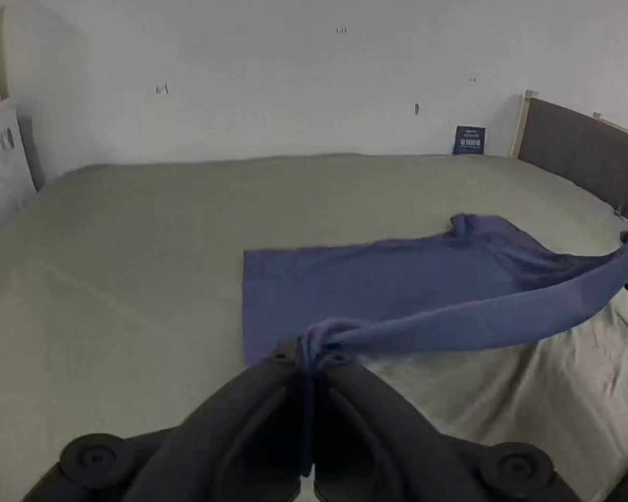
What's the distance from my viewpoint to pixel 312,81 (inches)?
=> Roughly 37.7 inches
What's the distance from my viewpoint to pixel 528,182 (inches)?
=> Roughly 36.0 inches
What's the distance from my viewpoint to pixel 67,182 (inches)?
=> Roughly 30.9 inches
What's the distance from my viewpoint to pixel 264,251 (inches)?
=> Roughly 21.6 inches
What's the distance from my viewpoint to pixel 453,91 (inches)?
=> Roughly 41.8 inches
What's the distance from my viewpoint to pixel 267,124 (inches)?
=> Roughly 40.2 inches
